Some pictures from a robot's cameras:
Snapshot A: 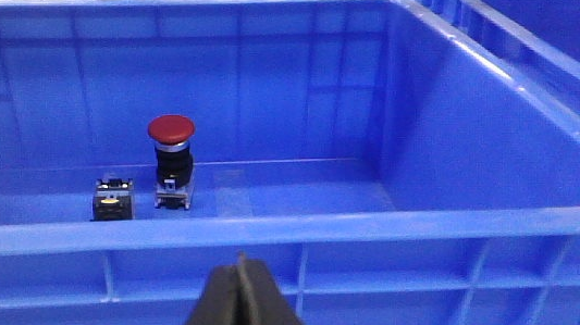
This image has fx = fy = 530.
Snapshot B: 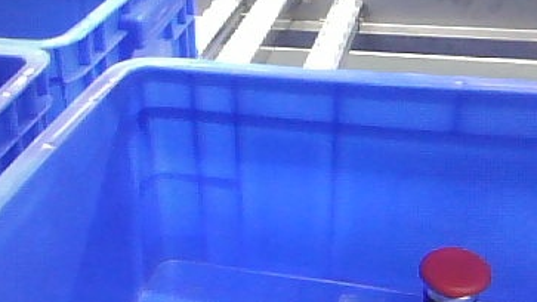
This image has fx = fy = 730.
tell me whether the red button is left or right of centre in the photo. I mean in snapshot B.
right
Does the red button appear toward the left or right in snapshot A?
left
